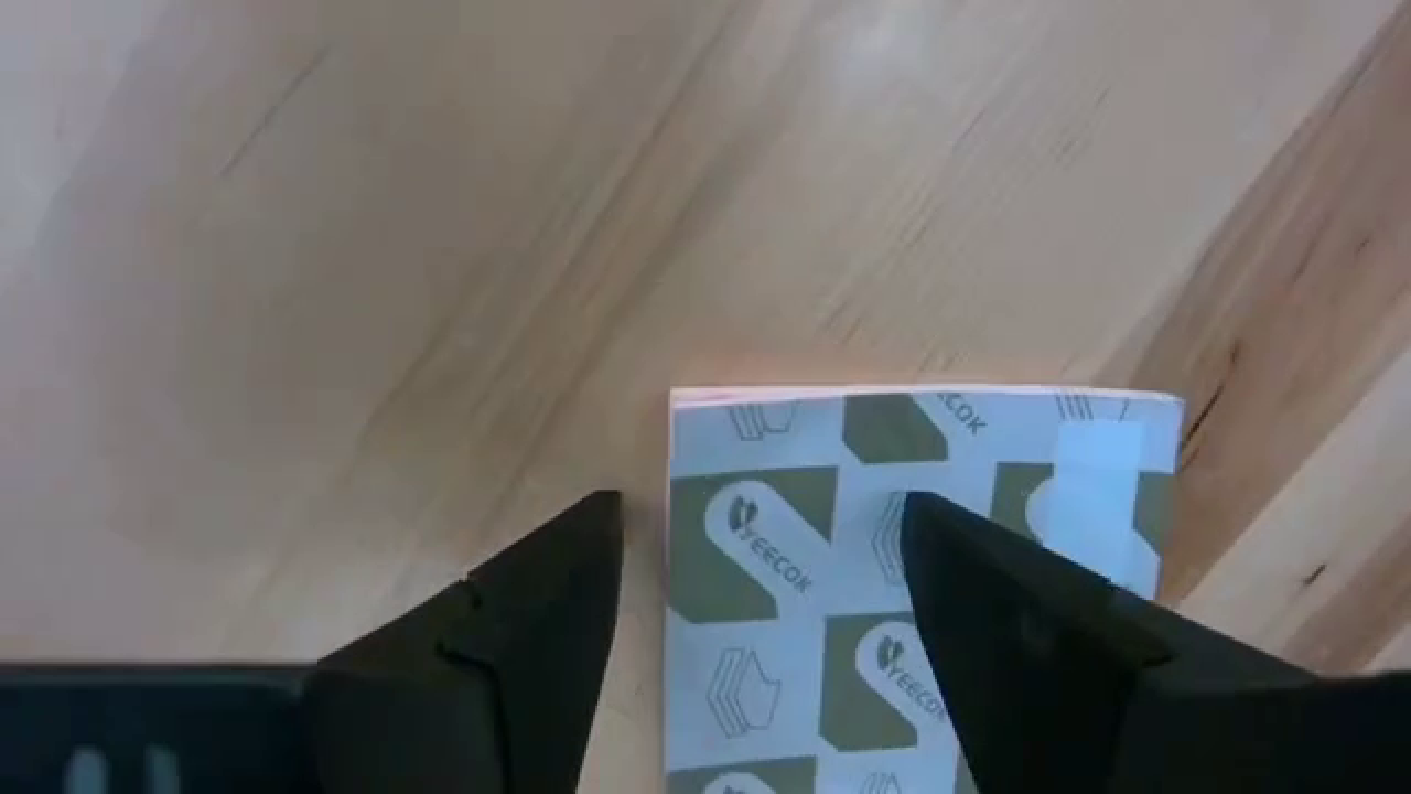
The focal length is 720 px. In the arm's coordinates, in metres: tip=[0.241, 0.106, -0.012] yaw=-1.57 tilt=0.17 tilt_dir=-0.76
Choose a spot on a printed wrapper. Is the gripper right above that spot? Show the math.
Printed wrapper: at (858, 578)
Spot straight below the gripper: (775, 525)
Gap right in the image ~ 0.014 m
Gap up in the image ~ -0.010 m
Image right, in the arm's axes = (cos(yaw), sin(yaw)) = (cos(-1.57), sin(-1.57)) = (0.001, -1.000)
Image up, in the arm's axes = (-sin(yaw), cos(yaw)) = (1.000, 0.001)
Move = gap right * image right + gap up * image up = 0.014 * (0.001, -1.000) + (-0.010) * (1.000, 0.001) = (-0.010, -0.014) m
Target = tip + move = (0.241, 0.106) + (-0.010, -0.014) = (0.231, 0.092) m
Length of the move = sqrt((-0.010)**2 + (-0.014)**2) = 0.017 m
Lined up (within 0.02 m)? 0.017 < 0.02, so yes
